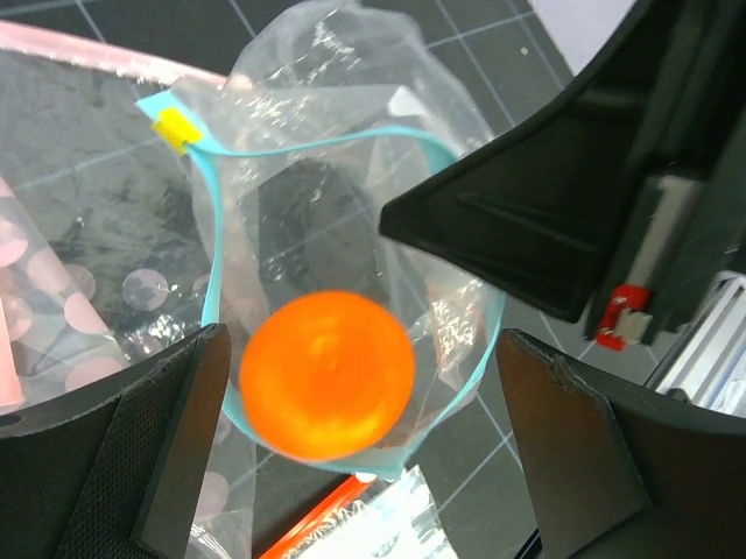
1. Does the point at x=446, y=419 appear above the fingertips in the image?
no
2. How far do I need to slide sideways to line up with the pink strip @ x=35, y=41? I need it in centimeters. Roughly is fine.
21 cm left
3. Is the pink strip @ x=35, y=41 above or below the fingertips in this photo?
above
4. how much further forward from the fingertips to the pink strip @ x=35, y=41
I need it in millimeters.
216 mm
